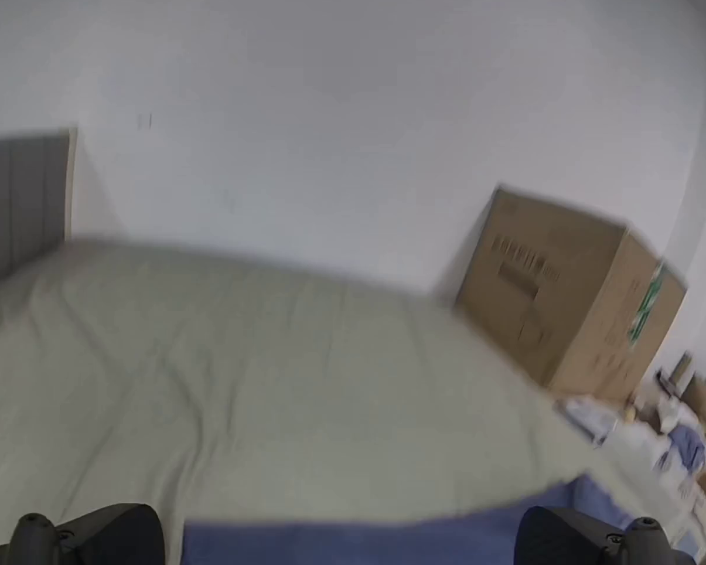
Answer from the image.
Prompt: camera to point (x=283, y=237) distance pls
I need it in millimetres.
Response: It's about 1119 mm away.

Prompt: what is distance of point (x=590, y=442) to the camera
I need it in millimetres.
Response: Roughly 603 mm from the viewpoint.

Prompt: Find the depth of point (x=197, y=418). I need it in millimetres.
Response: Its depth is about 373 mm.

Prompt: What's the depth of point (x=205, y=72) in this frame, in millimetres?
Response: Around 866 mm.

Prompt: Please verify whether the lens is less than 600 mm from point (x=478, y=121).
Response: no

Prompt: Determine whether point (x=610, y=233) is located at a distance greater than 2000 mm from the camera.
Response: no

Prompt: In this image, is point (x=334, y=249) over 2000 mm away from the camera?
Response: no

